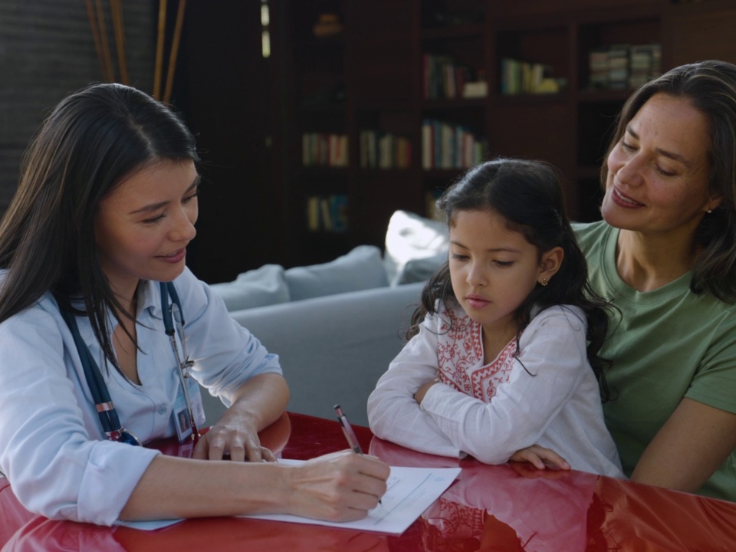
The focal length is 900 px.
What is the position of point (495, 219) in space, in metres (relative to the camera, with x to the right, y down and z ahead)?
(0.22, -0.09, 1.51)

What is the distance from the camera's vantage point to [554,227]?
1.56 metres

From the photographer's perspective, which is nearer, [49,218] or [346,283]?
[49,218]

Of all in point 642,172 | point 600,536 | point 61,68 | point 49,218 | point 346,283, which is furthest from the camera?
point 61,68

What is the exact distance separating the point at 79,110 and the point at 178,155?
0.16 metres

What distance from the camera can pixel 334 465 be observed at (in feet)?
3.72

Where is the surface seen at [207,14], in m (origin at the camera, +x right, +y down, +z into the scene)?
(-1.25, -2.03, 7.04)

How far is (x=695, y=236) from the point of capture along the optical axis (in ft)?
5.59

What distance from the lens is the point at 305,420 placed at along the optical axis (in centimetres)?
163

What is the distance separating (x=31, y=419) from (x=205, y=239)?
613cm

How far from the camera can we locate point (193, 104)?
284 inches

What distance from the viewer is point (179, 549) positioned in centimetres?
105

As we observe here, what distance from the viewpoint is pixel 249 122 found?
23.0ft

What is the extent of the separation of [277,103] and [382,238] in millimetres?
1329

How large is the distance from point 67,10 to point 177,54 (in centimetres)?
86

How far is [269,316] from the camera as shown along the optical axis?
2.88 metres

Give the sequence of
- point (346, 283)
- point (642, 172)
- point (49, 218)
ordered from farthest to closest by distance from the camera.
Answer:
1. point (346, 283)
2. point (642, 172)
3. point (49, 218)

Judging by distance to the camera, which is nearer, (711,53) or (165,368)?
(165,368)

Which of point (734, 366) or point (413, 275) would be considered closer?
point (734, 366)

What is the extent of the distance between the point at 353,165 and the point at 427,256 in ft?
9.82

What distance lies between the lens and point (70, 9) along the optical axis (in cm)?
685

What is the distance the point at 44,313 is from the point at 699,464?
107 centimetres

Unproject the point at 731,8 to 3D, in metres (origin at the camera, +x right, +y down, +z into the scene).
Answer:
(2.01, -1.49, 4.91)
